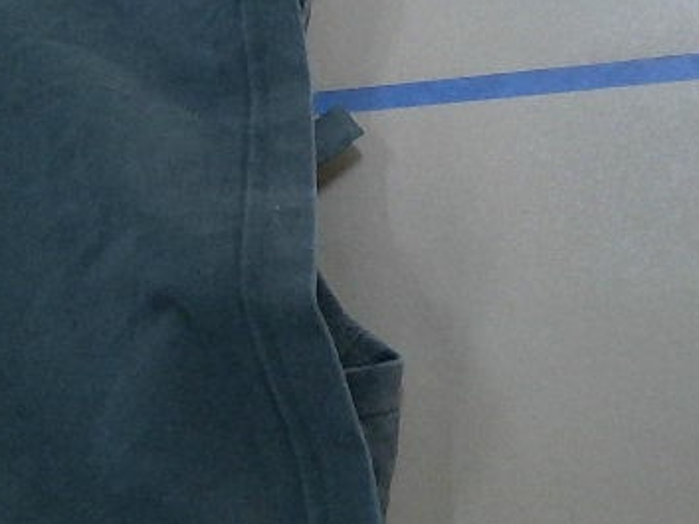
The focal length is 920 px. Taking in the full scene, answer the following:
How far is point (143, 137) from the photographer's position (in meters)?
0.327

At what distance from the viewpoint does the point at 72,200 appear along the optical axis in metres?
0.326

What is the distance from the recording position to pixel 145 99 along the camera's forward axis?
338mm

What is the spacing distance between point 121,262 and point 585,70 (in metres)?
0.170

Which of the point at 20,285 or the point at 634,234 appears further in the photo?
the point at 20,285

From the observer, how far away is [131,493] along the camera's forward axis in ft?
0.928

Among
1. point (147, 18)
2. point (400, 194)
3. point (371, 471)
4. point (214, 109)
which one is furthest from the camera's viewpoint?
point (147, 18)

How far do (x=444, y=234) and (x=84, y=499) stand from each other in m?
0.140

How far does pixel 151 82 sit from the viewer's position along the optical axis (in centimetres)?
34.5

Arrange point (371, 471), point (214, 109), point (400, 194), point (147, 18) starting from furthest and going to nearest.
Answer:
point (147, 18)
point (214, 109)
point (400, 194)
point (371, 471)

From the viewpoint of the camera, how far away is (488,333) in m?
0.286

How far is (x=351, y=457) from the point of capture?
270mm

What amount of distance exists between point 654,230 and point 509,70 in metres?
0.079

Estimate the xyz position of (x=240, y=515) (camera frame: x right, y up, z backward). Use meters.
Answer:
(-0.032, -0.075, -0.274)

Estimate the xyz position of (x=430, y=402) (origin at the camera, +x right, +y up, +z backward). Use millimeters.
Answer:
(25, -44, -283)

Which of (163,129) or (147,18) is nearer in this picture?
(163,129)

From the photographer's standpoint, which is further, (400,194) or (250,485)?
(400,194)

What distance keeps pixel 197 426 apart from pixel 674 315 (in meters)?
0.150

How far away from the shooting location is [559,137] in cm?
30.5

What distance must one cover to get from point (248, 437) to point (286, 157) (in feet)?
0.319

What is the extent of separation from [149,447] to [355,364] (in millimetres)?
68

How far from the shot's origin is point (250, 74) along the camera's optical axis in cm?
33.6

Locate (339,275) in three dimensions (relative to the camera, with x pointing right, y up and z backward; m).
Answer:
(-0.003, -0.005, -0.306)
